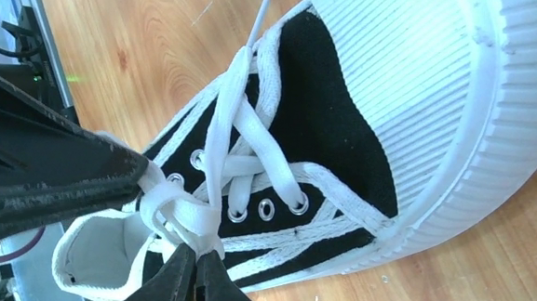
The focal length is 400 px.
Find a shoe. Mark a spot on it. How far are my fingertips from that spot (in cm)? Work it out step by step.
Where the fingertips would meet: pixel (198, 254), depth ≈ 14.9 cm
Shoe: pixel (409, 83), depth ≈ 10.8 cm
Forward = object depth − fingertip depth = 10.8 − 14.9 = -4.1 cm
Right of the fingertips ≈ 5.9 cm
Down from the fingertips ≈ -5.1 cm
Distance = √(forward² + right² + down²) = √((-4.1)² + 5.9² + (-5.1)²) = 8.8 cm
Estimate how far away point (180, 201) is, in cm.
13.6
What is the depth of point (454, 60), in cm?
9.8
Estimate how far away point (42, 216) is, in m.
0.121
